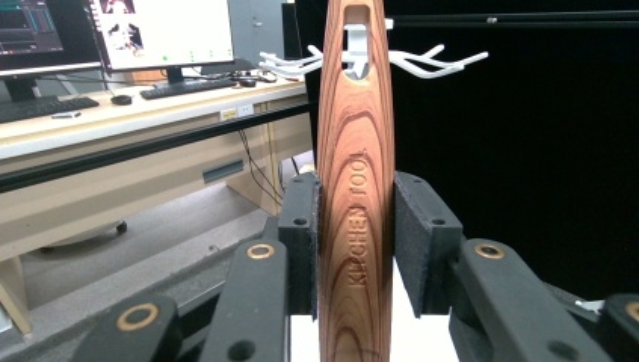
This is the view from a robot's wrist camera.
<question>ok so the point at (80, 177) and the wooden utensil handle @ (355, 196), which one is further away from the camera in this shot</question>
<answer>the point at (80, 177)</answer>
<question>What depth does the camera see the point at (179, 110) at? Spell it out.</question>
<answer>one hundred twenty-eight centimetres</answer>
<question>Looking at this photo, what's the depth of the point at (98, 269)? Spell it out.</question>
<answer>one hundred forty-eight centimetres</answer>
<question>I want to know how far the point at (511, 56) is from the camera. Spell it out.</question>
<answer>seventy-seven centimetres</answer>
<question>closer to camera: the point at (562, 278) or the point at (20, 205)?</question>
<answer>the point at (562, 278)</answer>
<question>How far away from the viewer does the point at (505, 252) sit? Spell it out.</question>
<answer>seven centimetres</answer>
<question>How far apart are the point at (562, 278) and the wooden utensil handle @ (355, 196) in real space, point to point? Spell it out.</question>
<answer>one hundred centimetres</answer>
<question>Measure how far the point at (505, 252) and the point at (98, 269) are from each other. Spell it out.</question>
<answer>one hundred seventy-nine centimetres</answer>
